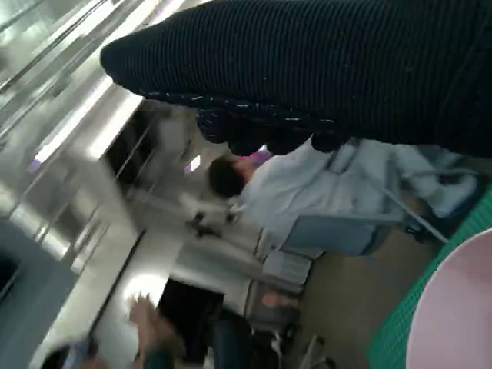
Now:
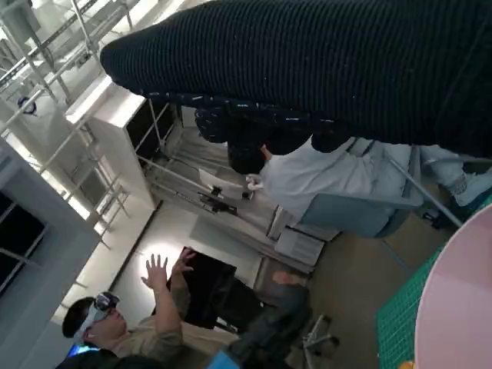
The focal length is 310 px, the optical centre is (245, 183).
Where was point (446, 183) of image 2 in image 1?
[424, 196]
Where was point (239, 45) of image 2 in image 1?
moved
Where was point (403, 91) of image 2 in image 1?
on the gripper
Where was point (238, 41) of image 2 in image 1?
moved
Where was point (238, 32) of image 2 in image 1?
moved
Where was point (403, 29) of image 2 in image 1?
on the gripper
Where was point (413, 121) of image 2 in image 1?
on the gripper
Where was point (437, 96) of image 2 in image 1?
on the gripper
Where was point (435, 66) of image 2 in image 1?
on the gripper
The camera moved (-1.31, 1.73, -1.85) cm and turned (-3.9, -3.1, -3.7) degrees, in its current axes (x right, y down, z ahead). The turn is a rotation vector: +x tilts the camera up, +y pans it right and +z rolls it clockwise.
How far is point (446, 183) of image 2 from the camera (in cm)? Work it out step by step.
In image 1: (424, 196)
Lens distortion: small
With the camera's turn undone = (424, 196) rotated by (3.9, 3.1, 3.7) degrees = (446, 187)
Disparity in y = 187 - 183 = 4 px, too small to triangulate
Estimated depth ≈ 117.8 cm
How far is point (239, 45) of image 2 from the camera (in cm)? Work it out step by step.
In image 1: it moved, so can't triangulate
Estimated depth ≈ 7.2 cm
